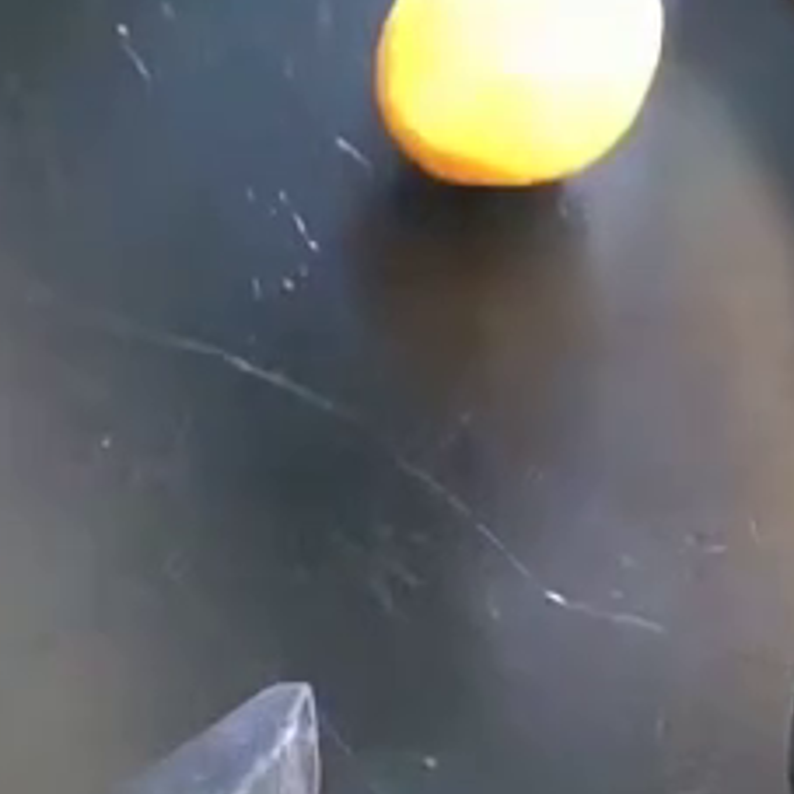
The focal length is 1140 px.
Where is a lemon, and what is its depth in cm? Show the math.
Position in the image: (522, 40)
Opposite edges: (398, 3), (634, 117)
Size in pixels = sqrt((634 - 398)^2 + (117 - 3)^2) = 262 px
Real size ≈ 6.0 cm
Depth = focal length * real size / size in pixels = 1140 * 6.0 / 262 = 26.1 cm
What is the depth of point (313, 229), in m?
0.27
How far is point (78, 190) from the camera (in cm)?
26.0
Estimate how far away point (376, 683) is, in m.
0.21
